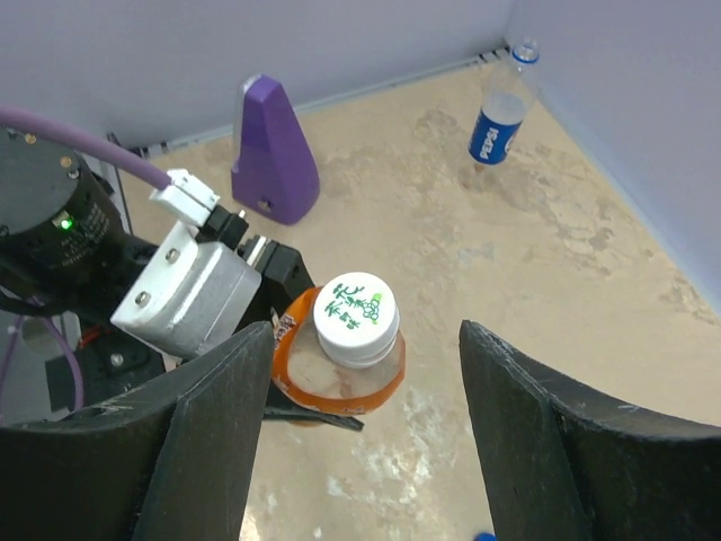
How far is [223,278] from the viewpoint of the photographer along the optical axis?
16.6cm

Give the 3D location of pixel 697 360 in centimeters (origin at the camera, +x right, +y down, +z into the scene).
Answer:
(43.0, 10.8, 57.3)

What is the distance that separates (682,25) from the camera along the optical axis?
0.558 m

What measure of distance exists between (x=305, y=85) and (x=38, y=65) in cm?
38.3

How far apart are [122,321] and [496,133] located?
522 millimetres

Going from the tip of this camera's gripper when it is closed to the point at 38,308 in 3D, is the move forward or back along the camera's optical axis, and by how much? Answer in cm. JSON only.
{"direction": "forward", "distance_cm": 8.0}

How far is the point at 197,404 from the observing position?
0.276 ft

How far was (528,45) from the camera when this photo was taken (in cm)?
49.6

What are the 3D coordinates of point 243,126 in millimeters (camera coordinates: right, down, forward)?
(-147, -176, 517)

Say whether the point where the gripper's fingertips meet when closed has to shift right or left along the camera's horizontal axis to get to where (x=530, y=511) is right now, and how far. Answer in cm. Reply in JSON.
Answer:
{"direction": "right", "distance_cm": 3.2}

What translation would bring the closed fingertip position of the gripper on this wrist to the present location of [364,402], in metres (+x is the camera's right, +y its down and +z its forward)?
(-0.001, 0.037, 0.045)

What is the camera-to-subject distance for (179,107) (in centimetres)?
70.6

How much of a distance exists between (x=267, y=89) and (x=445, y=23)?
0.460 m

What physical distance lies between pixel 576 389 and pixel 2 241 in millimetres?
224

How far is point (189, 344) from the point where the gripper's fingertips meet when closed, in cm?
6.4

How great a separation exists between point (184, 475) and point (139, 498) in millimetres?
14

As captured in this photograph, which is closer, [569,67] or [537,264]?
[537,264]

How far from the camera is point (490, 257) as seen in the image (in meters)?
0.629

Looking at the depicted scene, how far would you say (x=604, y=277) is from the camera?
62.3cm

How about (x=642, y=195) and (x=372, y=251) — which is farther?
(x=642, y=195)

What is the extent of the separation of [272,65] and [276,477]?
61.0 centimetres

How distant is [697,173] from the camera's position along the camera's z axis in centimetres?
59.8

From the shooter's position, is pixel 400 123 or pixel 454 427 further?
pixel 400 123

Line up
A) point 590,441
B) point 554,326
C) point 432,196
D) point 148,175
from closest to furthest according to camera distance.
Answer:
point 590,441, point 148,175, point 554,326, point 432,196

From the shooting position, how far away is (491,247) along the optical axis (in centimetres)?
63.8

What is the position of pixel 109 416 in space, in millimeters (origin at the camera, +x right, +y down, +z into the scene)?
(-42, 23, 71)

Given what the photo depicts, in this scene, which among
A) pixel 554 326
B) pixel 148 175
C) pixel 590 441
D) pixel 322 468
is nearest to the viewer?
pixel 590 441
